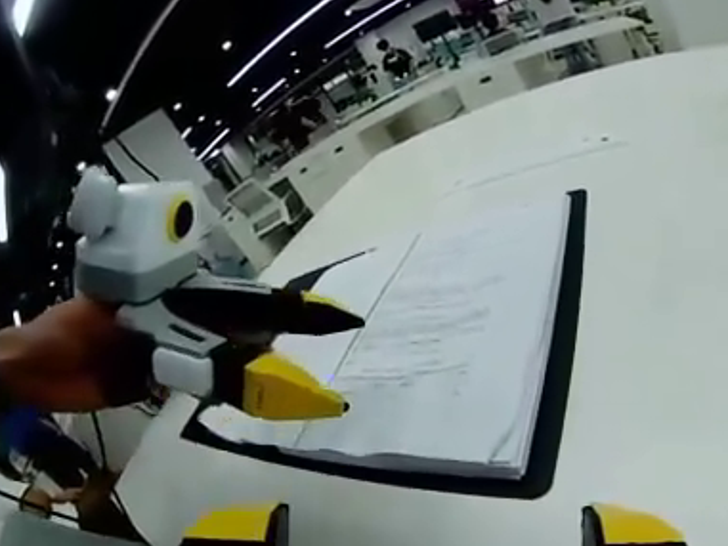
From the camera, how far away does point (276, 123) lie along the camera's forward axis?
17.433 feet

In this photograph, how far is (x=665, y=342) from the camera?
7.06 inches

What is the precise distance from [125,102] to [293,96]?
7.999 feet

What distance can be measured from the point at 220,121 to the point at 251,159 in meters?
0.857

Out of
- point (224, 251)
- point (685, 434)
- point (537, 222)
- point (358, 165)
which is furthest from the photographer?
point (224, 251)

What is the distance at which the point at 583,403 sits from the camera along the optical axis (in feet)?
0.608

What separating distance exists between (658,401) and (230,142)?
606.6 centimetres

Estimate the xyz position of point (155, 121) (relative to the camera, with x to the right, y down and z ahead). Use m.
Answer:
(-2.731, -2.039, 4.501)

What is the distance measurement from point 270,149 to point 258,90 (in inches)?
43.38

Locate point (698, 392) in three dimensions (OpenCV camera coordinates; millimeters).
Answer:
(165, 54, 143)

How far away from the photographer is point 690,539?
95mm

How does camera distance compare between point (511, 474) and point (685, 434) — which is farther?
point (511, 474)

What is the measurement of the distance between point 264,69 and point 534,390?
6298 mm

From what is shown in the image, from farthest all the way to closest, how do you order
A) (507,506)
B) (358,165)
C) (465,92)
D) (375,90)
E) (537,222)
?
(375,90), (358,165), (465,92), (537,222), (507,506)

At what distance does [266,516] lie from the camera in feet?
0.288

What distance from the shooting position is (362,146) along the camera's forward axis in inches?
105.77

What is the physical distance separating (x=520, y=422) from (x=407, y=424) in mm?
76

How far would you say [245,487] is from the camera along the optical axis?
0.304m

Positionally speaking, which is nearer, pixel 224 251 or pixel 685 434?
pixel 685 434

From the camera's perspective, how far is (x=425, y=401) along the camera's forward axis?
24.8 centimetres

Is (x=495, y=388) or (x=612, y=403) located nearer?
(x=612, y=403)

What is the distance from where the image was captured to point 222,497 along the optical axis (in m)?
0.313

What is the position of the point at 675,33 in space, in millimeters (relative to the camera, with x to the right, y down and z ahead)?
(1810, -1644, 1637)
